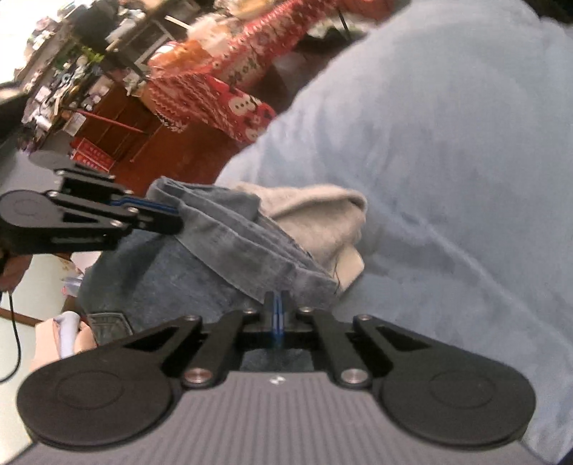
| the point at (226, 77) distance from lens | 0.94 metres |
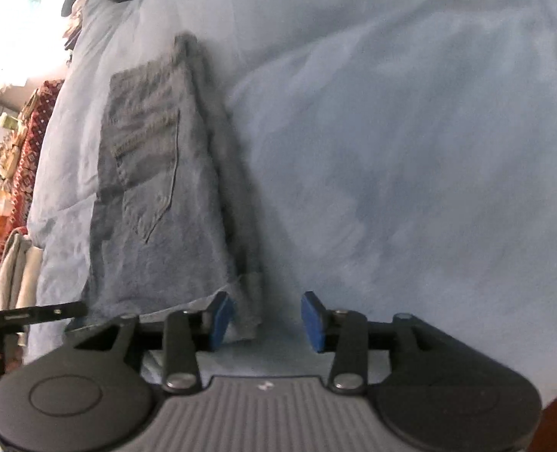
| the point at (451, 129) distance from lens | 0.14 metres |
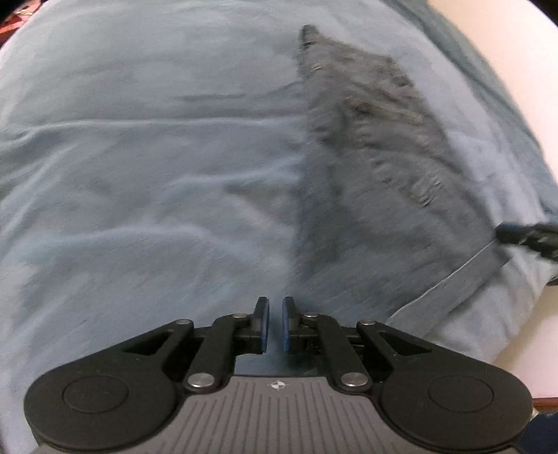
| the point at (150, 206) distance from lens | 0.17 metres |
